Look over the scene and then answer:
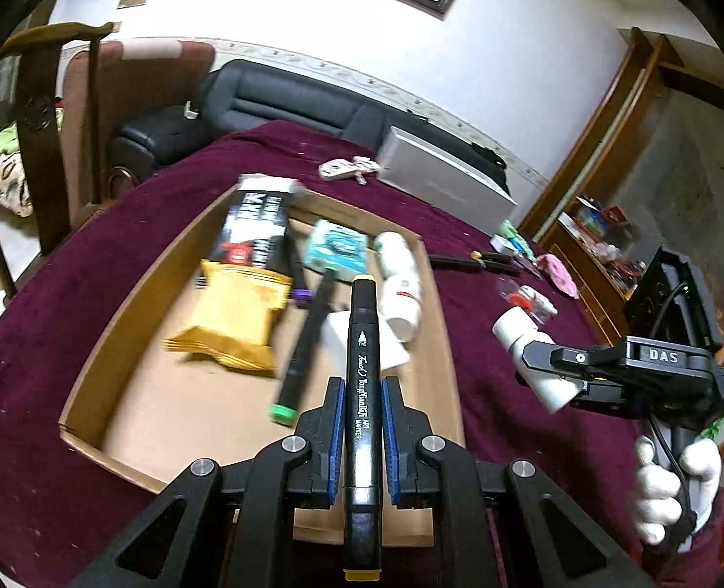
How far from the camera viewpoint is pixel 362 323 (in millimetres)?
131

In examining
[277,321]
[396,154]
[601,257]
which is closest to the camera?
[277,321]

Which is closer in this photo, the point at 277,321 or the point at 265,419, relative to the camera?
the point at 265,419

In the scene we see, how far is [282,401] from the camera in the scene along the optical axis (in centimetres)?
15.5

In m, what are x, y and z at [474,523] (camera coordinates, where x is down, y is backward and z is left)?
(0.047, -0.045, -0.024)

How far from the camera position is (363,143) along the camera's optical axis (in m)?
1.359

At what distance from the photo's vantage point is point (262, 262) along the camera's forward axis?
0.685ft

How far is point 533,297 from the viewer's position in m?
0.420

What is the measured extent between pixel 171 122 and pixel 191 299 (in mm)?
1319

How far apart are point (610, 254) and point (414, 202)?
3.928 feet

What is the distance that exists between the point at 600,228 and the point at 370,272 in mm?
1474

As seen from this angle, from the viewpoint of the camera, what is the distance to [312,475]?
66 millimetres

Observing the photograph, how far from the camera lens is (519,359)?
182 mm

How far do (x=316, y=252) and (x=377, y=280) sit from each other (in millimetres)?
71

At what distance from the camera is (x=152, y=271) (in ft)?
0.478

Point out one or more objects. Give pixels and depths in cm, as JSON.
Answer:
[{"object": "dark sofa", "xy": [271, 105], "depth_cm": 123.2}, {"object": "cardboard tray", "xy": [436, 352], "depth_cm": 22.1}, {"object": "black marker", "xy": [362, 372], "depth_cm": 11.3}, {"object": "yellow packet", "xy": [237, 318], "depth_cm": 16.0}]

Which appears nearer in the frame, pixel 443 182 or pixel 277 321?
pixel 277 321

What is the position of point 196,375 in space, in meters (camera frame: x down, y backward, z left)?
(0.046, -0.150, 0.097)
